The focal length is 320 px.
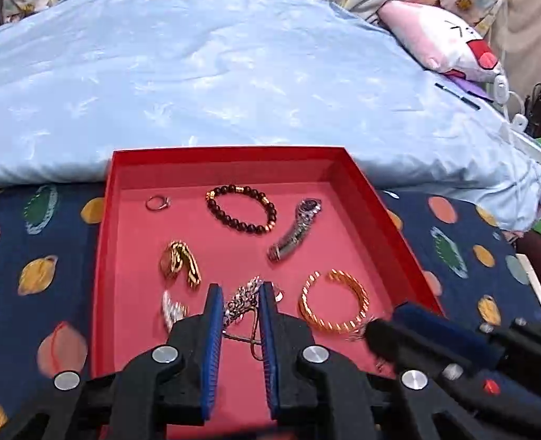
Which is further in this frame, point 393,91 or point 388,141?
point 393,91

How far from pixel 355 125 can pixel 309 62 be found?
0.735ft

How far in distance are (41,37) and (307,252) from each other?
67.7 centimetres

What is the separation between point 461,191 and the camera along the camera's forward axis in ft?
1.48

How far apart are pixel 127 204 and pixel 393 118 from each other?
1.323ft

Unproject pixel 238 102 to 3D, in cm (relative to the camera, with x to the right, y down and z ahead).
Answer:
(-3.9, -14.9, 39.2)

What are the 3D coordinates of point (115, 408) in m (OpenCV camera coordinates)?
(-0.033, 0.042, 0.056)

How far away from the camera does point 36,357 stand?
6.93 inches

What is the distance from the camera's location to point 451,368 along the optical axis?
0.10 metres

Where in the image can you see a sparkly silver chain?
[240, 306]

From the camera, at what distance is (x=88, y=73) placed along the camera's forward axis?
1.257ft

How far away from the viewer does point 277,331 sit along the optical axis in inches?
3.58

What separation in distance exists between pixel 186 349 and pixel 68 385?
0.04m

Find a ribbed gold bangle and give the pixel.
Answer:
(334, 301)

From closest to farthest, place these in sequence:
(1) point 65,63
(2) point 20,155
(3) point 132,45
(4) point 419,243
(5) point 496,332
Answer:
(5) point 496,332 < (2) point 20,155 < (4) point 419,243 < (1) point 65,63 < (3) point 132,45

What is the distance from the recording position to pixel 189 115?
0.35 m

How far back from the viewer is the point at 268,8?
0.78 m

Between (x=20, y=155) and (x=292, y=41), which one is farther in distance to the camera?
(x=292, y=41)

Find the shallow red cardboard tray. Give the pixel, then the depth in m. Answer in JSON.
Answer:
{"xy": [366, 203], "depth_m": 0.310}

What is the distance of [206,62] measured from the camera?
1.519ft
